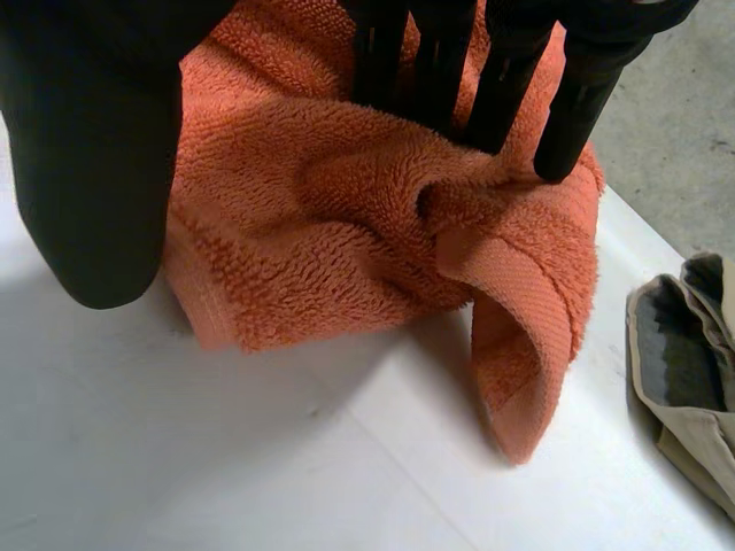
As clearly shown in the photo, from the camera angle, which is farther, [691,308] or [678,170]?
[678,170]

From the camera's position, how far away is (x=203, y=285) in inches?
4.28

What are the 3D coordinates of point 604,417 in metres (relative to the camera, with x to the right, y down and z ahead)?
(0.111, 0.067, 0.207)

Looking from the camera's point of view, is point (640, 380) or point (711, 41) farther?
point (711, 41)

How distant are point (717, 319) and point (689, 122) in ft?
1.194

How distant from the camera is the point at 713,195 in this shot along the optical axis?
1.680 feet

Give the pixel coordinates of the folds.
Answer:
(323, 230)

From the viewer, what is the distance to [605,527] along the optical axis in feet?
0.540

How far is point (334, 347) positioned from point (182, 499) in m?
0.060

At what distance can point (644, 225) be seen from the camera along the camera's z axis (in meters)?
0.521

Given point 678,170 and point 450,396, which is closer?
point 450,396

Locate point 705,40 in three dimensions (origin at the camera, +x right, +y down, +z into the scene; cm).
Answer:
(35.5, -24.0, 46.6)

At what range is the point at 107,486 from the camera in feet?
0.320

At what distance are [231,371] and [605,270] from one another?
296mm

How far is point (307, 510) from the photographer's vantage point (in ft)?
0.375

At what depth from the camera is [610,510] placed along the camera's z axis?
0.562ft

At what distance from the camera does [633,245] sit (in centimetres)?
42.4

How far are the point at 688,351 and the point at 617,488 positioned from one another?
0.126 m
